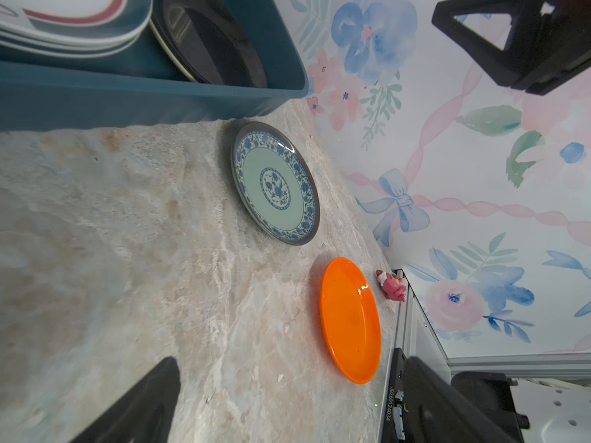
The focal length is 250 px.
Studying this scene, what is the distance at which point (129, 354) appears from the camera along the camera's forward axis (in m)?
0.15

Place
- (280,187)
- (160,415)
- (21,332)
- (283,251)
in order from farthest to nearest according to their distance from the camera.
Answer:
(280,187) > (283,251) > (21,332) > (160,415)

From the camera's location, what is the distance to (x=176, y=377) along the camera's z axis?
92 millimetres

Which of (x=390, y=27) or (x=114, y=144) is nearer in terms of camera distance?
(x=114, y=144)

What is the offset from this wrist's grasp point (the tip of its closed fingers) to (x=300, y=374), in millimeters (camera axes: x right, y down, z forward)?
(5, 96, 159)

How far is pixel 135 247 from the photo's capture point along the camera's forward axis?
0.17 metres

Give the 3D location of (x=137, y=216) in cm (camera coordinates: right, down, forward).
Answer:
(-11.7, -0.3, 18.2)

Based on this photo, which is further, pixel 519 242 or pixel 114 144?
pixel 519 242

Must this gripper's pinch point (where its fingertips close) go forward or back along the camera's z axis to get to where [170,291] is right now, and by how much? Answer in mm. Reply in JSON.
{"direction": "forward", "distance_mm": 89}

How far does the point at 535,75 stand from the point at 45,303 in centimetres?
34.5

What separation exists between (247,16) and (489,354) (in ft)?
2.69

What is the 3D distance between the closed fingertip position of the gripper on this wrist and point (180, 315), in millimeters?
124

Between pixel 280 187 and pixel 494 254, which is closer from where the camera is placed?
pixel 280 187

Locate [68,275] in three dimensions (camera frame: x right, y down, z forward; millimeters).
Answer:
(-132, 29, 143)

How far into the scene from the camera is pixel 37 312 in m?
0.13

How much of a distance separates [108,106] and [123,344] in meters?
0.13

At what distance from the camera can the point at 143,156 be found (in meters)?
0.20

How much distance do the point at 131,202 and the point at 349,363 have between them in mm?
291

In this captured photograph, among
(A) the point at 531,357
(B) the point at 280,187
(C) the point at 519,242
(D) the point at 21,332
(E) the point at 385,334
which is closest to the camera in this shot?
(D) the point at 21,332

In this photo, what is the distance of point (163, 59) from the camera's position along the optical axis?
0.24m

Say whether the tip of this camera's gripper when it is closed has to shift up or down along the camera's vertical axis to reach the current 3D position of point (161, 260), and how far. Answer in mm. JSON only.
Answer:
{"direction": "up", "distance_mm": 25}

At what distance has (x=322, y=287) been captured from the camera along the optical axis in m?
0.30

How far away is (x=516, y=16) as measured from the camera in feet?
0.63

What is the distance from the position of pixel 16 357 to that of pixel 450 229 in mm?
612

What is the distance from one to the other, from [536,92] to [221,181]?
0.919ft

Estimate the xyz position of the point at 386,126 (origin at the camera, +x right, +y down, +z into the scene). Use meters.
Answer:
(0.181, -0.176, 0.495)

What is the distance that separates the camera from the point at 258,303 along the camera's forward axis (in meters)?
0.24
